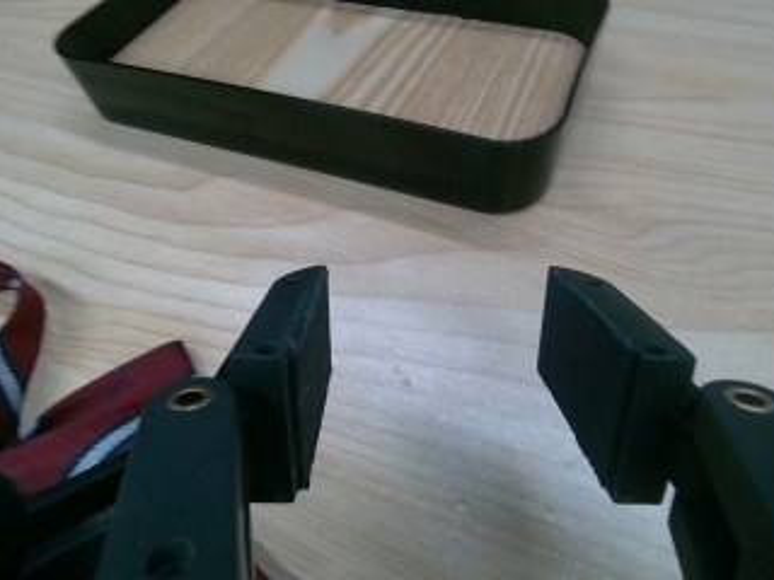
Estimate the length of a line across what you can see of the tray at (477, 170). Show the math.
Real size ≈ 18.4 cm
Opposite edges: (97, 106), (567, 106)
Size in pixels = 567 − 97 = 470 px
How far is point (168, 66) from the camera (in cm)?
22.4
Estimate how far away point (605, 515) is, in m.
0.119
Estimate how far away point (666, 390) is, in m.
0.070
